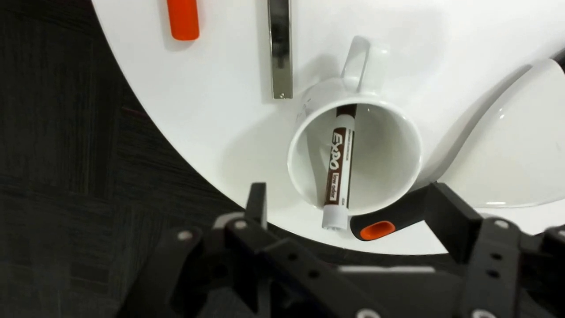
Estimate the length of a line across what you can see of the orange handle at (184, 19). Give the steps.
True size ≈ 2.2 cm
Endpoints: (169, 21), (198, 18)
Apparent size = √((198 - 169)² + (21 - 18)²) = 29 px
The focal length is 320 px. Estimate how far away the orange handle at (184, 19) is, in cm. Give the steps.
Distance from the camera = focal length × true size / apparent size = 320 × 2.2 / 29 = 24.3 cm
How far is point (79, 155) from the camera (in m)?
1.16
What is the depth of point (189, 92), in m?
0.29
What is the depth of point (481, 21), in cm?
26.3
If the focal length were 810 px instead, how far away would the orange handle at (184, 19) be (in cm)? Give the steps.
Distance from the camera = focal length × true size / apparent size = 810 × 2.2 / 29 = 61.4 cm
